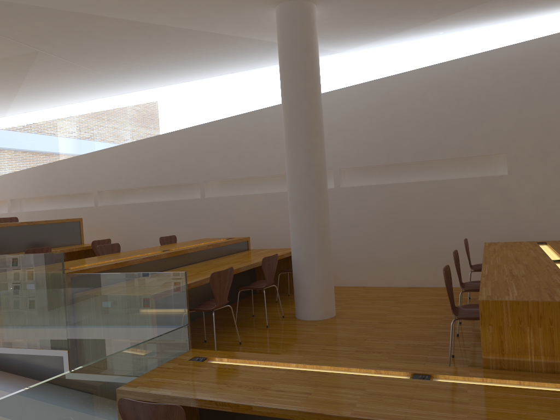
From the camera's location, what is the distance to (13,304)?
3962 mm

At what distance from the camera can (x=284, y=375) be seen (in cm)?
277

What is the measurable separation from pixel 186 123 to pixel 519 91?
484 centimetres

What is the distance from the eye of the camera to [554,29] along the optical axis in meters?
5.76

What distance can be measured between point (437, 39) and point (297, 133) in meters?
2.70

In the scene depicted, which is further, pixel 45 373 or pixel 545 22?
pixel 545 22

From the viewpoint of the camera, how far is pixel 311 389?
2.54 m

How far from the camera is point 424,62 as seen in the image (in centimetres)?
636

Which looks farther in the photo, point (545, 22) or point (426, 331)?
point (545, 22)

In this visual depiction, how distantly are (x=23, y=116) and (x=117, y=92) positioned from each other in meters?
2.52

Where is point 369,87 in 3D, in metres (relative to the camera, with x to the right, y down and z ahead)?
(1.21, -1.65, 6.53)

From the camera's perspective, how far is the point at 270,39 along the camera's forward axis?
6122 mm

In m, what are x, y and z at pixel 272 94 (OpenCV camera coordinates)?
(-0.12, -1.73, 7.23)

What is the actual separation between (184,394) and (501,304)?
178 cm

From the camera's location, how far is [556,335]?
8.33 feet

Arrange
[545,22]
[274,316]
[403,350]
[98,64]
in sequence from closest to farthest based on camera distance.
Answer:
[403,350], [274,316], [545,22], [98,64]

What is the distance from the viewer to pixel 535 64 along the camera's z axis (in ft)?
18.8

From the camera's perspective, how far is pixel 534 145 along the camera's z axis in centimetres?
578

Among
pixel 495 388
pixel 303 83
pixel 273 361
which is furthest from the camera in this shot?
pixel 303 83

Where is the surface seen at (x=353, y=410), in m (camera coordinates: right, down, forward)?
(0.34, 0.93, 2.25)

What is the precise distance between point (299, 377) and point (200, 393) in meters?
0.55

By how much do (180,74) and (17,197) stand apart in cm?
442

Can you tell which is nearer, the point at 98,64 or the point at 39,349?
the point at 39,349
